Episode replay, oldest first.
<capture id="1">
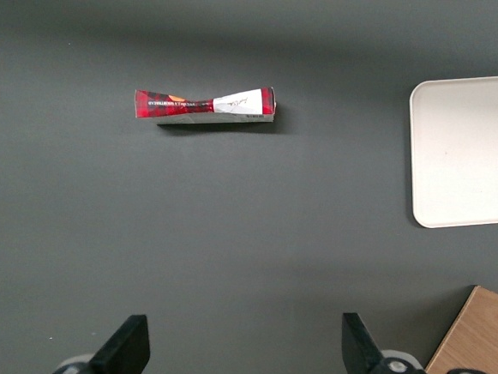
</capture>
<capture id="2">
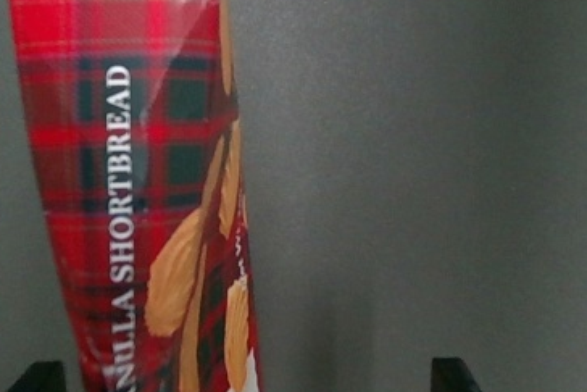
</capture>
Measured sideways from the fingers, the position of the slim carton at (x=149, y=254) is 15 mm left.
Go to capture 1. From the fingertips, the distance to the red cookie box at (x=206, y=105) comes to 397 mm.
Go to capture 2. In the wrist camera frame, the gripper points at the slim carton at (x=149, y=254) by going up.
